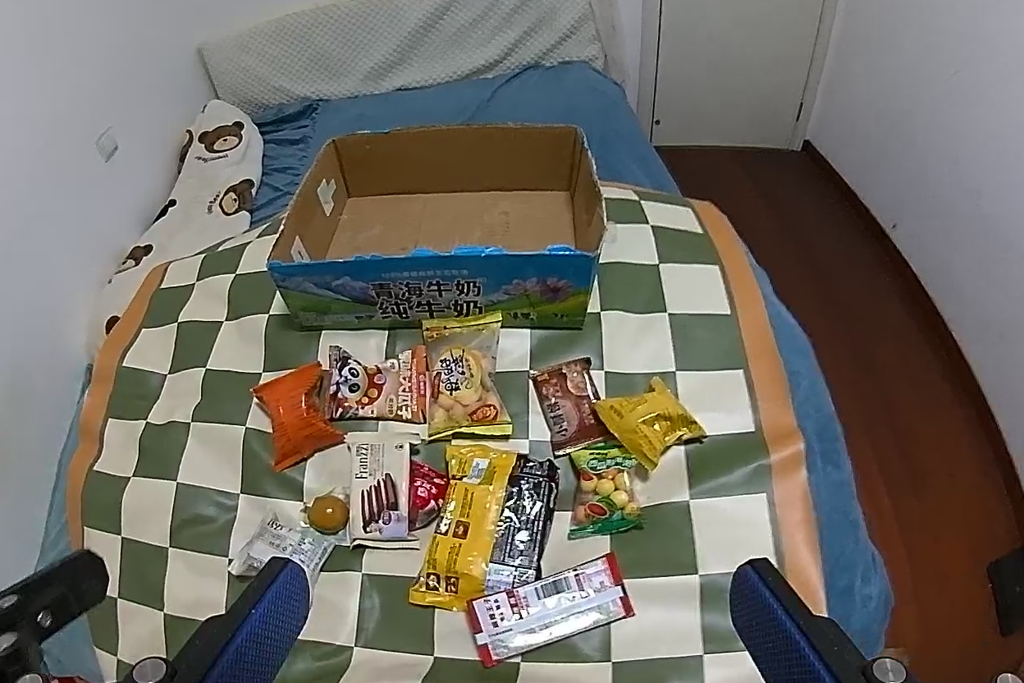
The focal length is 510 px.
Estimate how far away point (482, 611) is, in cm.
39.4
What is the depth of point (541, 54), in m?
1.49
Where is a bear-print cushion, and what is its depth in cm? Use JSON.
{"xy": [212, 163], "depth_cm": 120.6}
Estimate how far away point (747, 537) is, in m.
0.42
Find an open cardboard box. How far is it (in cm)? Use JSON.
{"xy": [441, 204], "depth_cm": 62.6}
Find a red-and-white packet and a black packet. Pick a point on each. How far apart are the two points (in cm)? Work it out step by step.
Red-and-white packet: pixel (552, 607), depth ≈ 39.6 cm
Black packet: pixel (523, 520), depth ≈ 43.8 cm
Gap in the image plane ≈ 6.9 cm
Depth gap = 43.8 - 39.6 = 4.2 cm
Total distance = sqrt(gap in the image plane^2 + depth gap^2) = sqrt(6.9^2 + 4.2^2) = 8.1 cm
